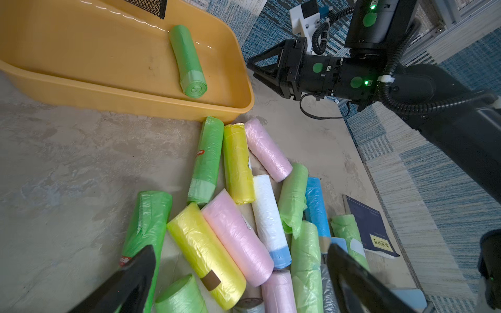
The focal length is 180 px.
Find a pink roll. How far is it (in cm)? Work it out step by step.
Position in the image: (233, 230)
Opposite edges: (213, 199), (266, 279)
Span in the image = sqrt((266 - 213)^2 + (279 - 199)^2) = 96 px
Actual span: about 13.2 cm
Distance = focal length * actual span / span in the image = 180 * 13.2 / 96 = 24.8 cm
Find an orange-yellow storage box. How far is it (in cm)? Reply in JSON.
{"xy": [81, 54], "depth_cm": 27.5}
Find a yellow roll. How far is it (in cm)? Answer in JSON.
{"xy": [205, 252], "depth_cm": 22.0}
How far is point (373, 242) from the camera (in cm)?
47.8
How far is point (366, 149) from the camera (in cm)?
72.5
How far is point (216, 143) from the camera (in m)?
0.30
